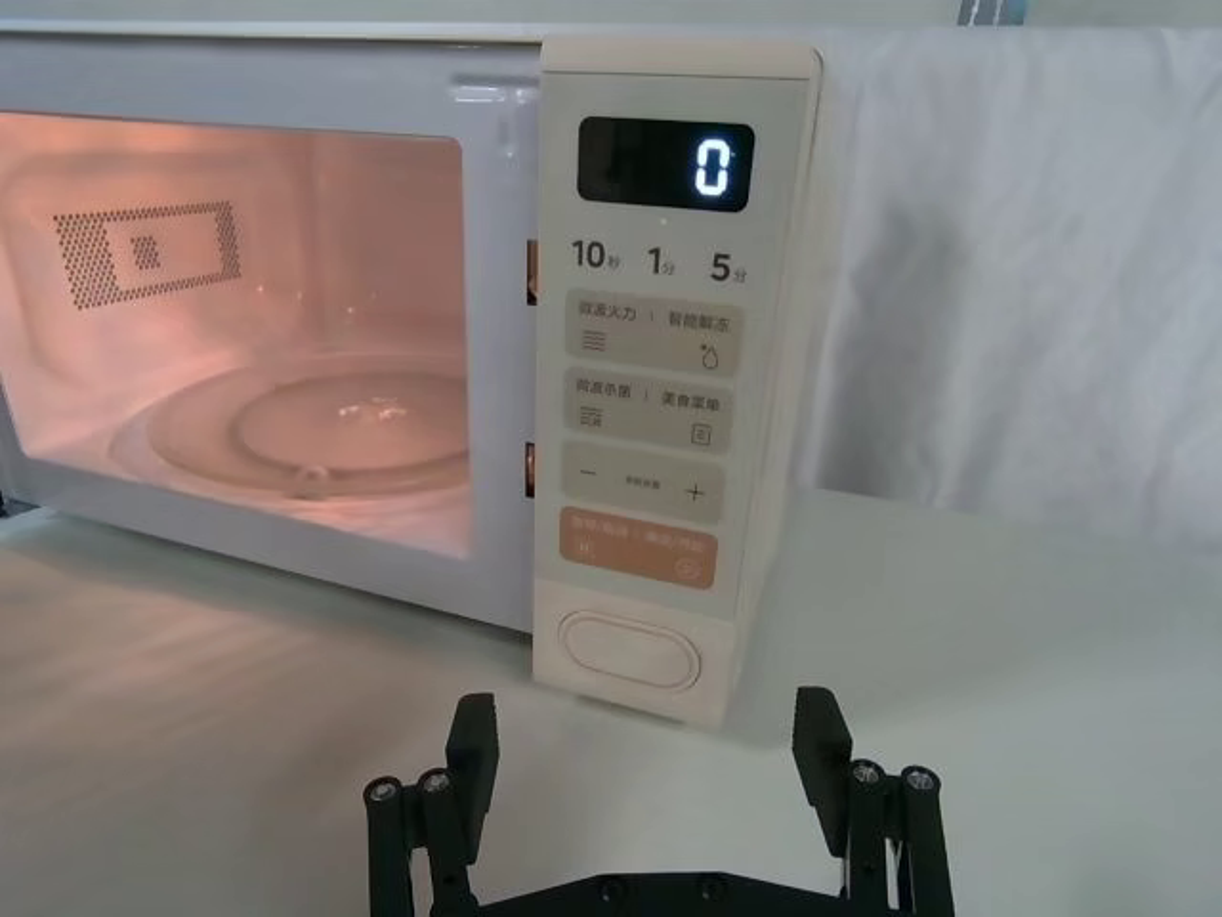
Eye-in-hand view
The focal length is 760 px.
Q: Can u tell how long the button at <634, 650> is
(Unit: cm) Return JSON.
A: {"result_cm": 5.6}
